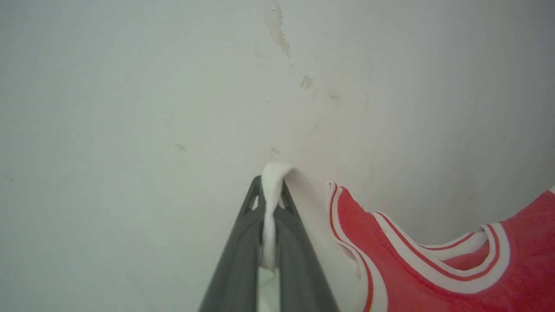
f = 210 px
1. Pixel x=233, y=14: less than 500 mm from camera?
yes
2. What's the range from the camera to pixel x=73, y=36 in mm? Tell me briefly.
The depth is 207 mm.
3. How far does pixel x=57, y=54 sit from pixel x=358, y=155 in mm? Tell me briefly.
roughly 389 mm
